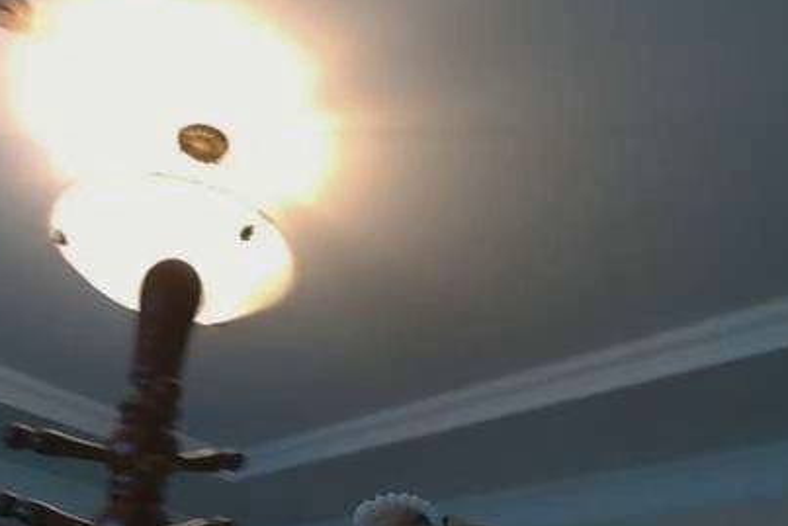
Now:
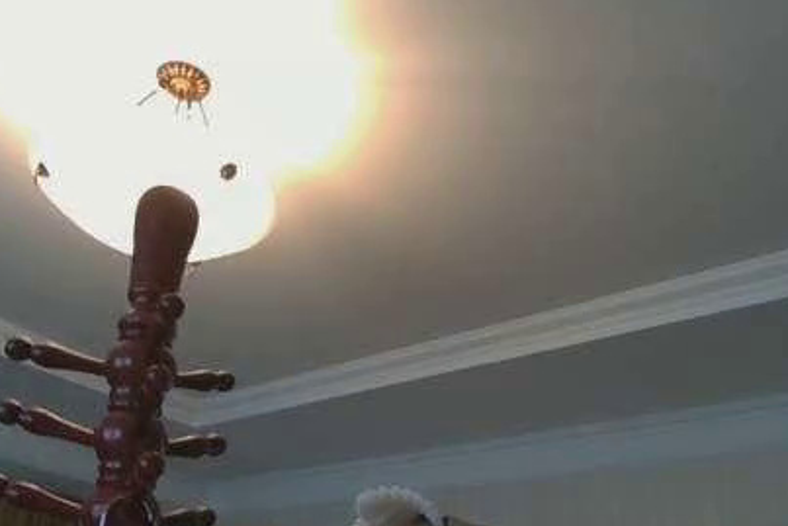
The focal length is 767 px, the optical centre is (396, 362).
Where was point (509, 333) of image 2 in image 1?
[544, 379]
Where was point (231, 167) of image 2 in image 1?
[249, 228]
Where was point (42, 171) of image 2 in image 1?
[61, 239]
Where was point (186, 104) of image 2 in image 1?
[205, 165]
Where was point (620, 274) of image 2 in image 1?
[656, 316]
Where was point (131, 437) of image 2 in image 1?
out of view
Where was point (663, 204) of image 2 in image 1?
[697, 244]
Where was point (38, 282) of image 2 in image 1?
[70, 343]
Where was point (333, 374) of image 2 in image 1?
[366, 425]
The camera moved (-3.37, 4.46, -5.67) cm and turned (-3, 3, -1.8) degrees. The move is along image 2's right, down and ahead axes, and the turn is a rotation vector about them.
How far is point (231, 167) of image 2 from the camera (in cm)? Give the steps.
Same point in image 1: (249, 228)
Lens distortion: small
Without the rotation = (249, 228) rotated by (3, -3, 1.8) degrees = (210, 179)
Parallax in x = 210 - 231 = -21 px
Pixels from centre = 210 - 396 = -186 px
Depth = (focal length * move right - pixels from centre * move ahead) / parallax = (767 * (-3.37) - (-186) * (-5.67)) / (-21) = (-2584.79 - 1054.62) / (-21) = -3639.41 / (-21) = 173.3 cm
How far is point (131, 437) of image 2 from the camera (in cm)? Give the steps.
Same point in image 1: out of view, so can't triangulate
Depth by eye: about 90.4 cm
